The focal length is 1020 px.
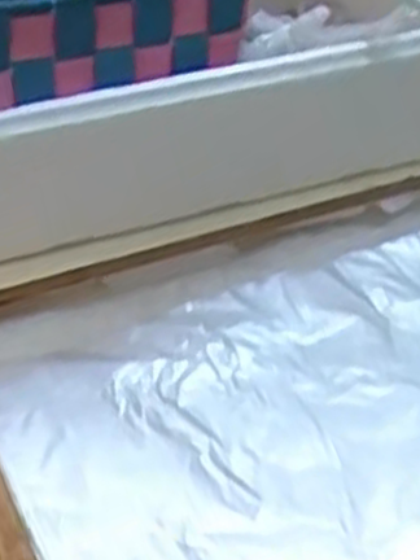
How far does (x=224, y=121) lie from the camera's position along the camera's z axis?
0.563 metres

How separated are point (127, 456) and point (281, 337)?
0.117m

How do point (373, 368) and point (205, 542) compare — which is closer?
point (205, 542)

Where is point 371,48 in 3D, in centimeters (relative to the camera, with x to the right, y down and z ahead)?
(8.8, -12.6, 58.6)

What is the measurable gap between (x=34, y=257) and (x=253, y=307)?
12.4 centimetres

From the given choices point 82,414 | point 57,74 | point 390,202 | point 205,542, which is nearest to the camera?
point 205,542

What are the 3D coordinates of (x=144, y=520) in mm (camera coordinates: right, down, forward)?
(-30, 109, 458)

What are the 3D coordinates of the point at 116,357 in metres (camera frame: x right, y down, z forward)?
(-0.049, 0.041, 0.537)

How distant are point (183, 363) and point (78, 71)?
178mm

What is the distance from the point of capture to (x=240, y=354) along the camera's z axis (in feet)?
1.803

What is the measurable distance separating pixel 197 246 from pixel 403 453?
170 millimetres

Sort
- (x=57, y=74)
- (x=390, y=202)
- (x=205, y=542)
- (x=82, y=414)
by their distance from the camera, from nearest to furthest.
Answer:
(x=205, y=542) < (x=82, y=414) < (x=57, y=74) < (x=390, y=202)

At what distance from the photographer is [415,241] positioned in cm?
60.6

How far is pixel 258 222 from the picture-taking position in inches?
24.04

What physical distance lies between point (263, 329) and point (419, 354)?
8.6 cm

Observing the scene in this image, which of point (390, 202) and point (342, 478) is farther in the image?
point (390, 202)

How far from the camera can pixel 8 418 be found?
1.643 ft

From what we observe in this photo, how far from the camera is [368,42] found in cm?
58.5

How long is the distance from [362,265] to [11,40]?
230mm

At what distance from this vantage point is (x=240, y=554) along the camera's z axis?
1.487 ft

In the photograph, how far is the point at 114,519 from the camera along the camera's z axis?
0.457 metres

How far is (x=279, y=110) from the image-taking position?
574 millimetres
